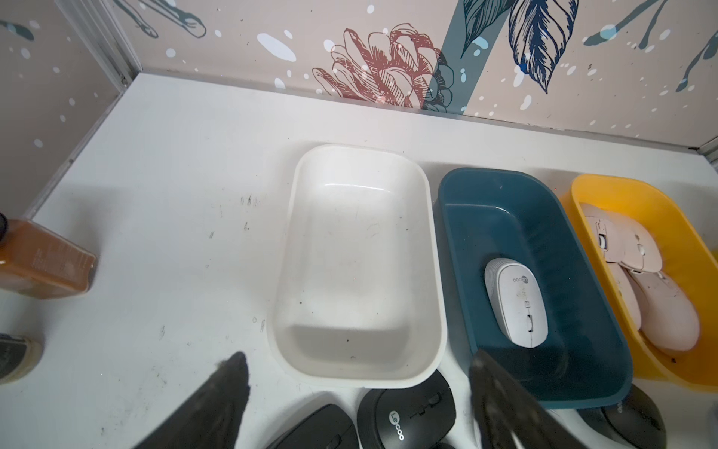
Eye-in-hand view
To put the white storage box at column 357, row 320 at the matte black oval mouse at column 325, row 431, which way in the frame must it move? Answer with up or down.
Down.

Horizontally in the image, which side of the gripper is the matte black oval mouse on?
Left.

